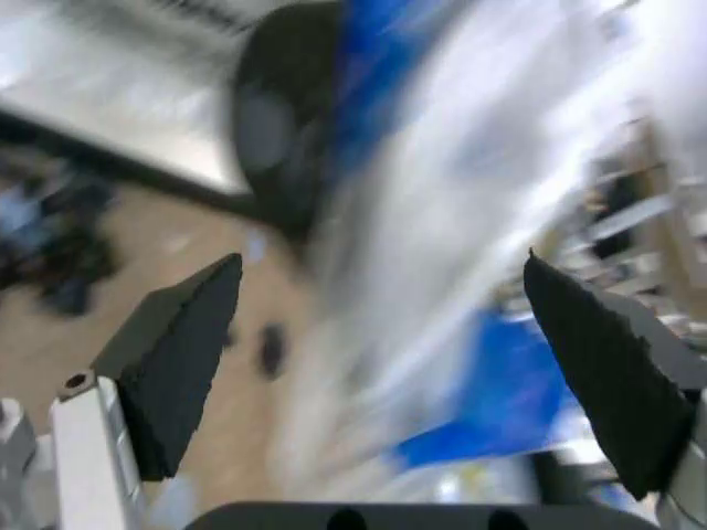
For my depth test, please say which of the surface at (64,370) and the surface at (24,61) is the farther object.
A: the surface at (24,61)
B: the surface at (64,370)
B
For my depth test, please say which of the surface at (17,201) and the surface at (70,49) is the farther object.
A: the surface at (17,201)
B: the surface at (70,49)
A
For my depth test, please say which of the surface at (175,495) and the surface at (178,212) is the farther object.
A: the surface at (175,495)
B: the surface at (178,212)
B
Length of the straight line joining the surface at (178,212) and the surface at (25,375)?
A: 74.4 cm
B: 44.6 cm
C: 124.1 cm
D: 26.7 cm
D
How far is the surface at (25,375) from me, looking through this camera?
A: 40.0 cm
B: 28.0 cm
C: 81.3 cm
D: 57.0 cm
A
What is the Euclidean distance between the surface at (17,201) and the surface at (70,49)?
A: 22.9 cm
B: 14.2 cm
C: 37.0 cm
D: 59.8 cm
A
